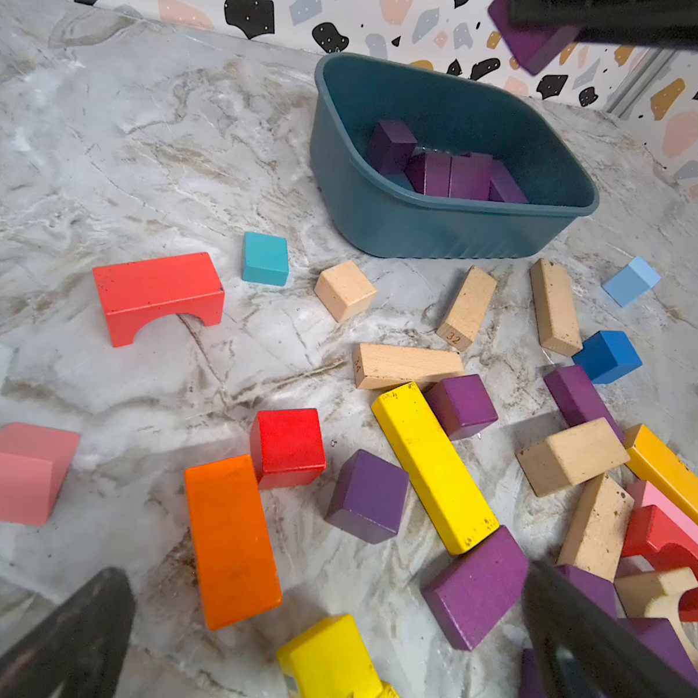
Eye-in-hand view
Is `depth(the purple brick seen at x=472, y=594) - depth(the light blue cube seen at x=638, y=277)` positive or negative?

Negative.

Suppose the camera faces due south. Is the pink bar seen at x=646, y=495 on the west or east side of the purple brick seen at x=472, y=594?

West.

If you ran a tape measure from the lens to each object, which of the purple brick seen at x=472, y=594 or the light blue cube seen at x=638, y=277 would give the larger reading?

The light blue cube.

Which direction in the picture, left or right, would the pink bar travel if it were pushed directly toward the gripper?

Left.

I want a half-size crop that excludes the purple brick seen at x=472, y=594. Which half do I discard, right or left?

Right.

